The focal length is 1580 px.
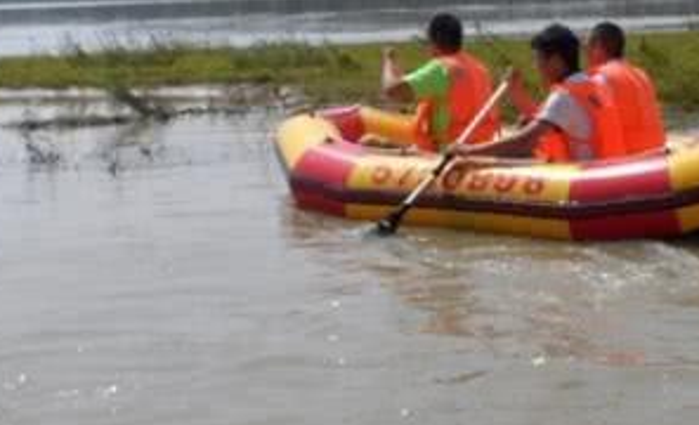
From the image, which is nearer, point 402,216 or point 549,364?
point 549,364

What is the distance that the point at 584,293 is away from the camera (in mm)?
8666

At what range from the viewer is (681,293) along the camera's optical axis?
8.50 metres

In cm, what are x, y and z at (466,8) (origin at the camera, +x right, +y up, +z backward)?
(501, 876, -6715)

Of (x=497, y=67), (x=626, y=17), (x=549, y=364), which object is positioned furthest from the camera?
(x=626, y=17)

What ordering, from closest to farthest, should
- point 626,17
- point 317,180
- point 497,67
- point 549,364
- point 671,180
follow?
point 549,364 < point 671,180 < point 317,180 < point 497,67 < point 626,17

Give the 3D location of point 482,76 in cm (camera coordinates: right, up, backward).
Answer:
(102, 103, -1194)

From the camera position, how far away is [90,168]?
15231 millimetres

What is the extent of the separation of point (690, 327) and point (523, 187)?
2846 millimetres

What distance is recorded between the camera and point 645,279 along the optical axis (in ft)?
29.3

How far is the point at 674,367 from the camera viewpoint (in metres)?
6.96

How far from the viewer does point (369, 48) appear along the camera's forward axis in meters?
27.0

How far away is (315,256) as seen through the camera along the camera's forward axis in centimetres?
1031

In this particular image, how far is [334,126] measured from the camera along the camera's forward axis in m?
13.6

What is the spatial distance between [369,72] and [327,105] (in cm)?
354

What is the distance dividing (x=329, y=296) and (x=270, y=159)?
6.21 metres

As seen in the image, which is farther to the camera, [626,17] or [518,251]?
[626,17]

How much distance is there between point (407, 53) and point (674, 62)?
5.78 metres

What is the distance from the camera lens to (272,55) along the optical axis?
83.1 ft

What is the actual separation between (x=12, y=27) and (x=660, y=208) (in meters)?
61.7

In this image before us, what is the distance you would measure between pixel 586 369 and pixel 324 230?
4502 mm

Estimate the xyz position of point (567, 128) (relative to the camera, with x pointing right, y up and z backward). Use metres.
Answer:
(1.48, 0.57, -10.61)

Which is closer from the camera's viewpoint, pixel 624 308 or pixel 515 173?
pixel 624 308
